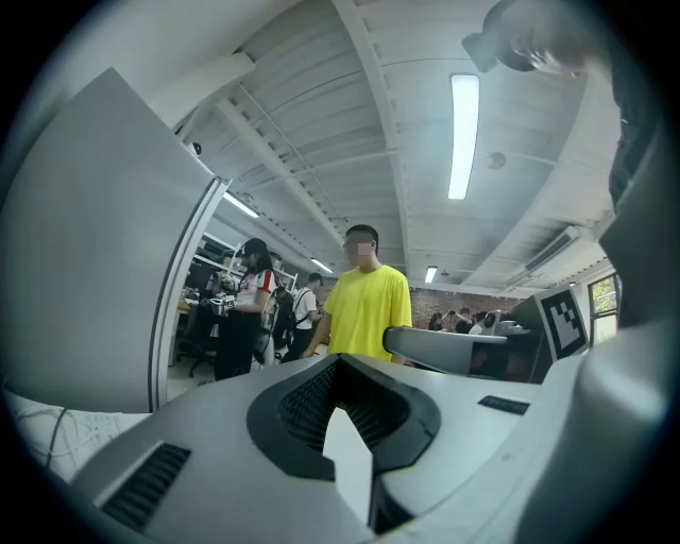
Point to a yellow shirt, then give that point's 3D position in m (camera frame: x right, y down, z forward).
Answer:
(366,309), at (0.151, 0.214, 0.888)

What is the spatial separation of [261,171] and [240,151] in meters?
0.449

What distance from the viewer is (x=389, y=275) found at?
0.923m

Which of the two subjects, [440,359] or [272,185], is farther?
[272,185]

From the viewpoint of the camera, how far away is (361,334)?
2.810 ft

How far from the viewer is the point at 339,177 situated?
205.0 centimetres

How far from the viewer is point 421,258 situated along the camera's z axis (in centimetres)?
379.8

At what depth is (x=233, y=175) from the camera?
2.273 m

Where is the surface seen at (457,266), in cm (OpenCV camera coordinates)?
(304.5, -15.0, 361.3)

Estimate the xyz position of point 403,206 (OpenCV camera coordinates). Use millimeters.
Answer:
(862, -882, 2000)

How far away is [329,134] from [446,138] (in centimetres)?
120.5

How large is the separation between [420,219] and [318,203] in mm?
1764

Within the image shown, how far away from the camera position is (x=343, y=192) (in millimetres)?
2325

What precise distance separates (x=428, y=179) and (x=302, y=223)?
2672 millimetres

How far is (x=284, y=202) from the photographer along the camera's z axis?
9.382 ft

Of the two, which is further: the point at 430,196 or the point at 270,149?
the point at 430,196

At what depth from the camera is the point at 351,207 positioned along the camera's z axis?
2622 mm

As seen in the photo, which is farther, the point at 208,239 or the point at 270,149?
the point at 208,239
